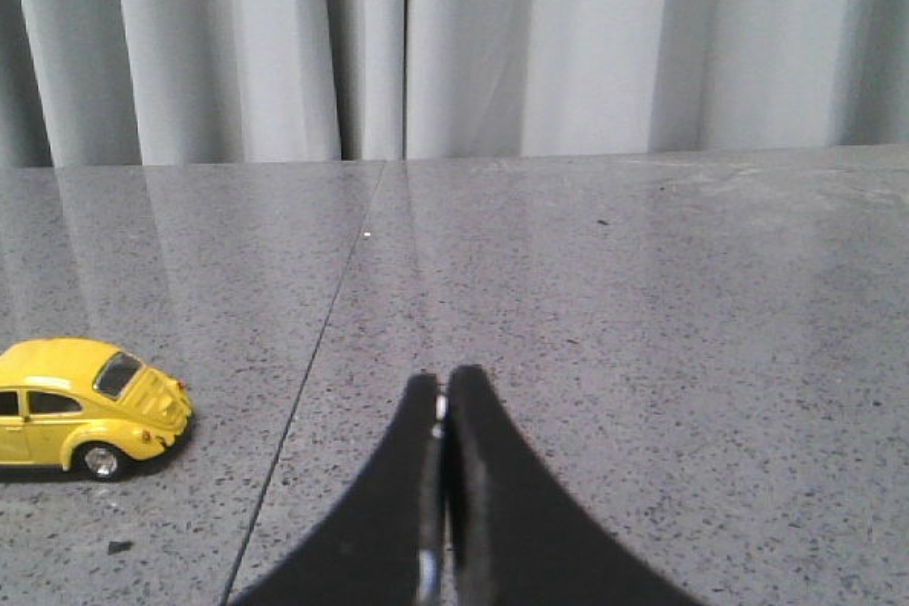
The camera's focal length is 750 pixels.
Report fingertip-to-yellow beetle range.
Answer:
21.2 cm.
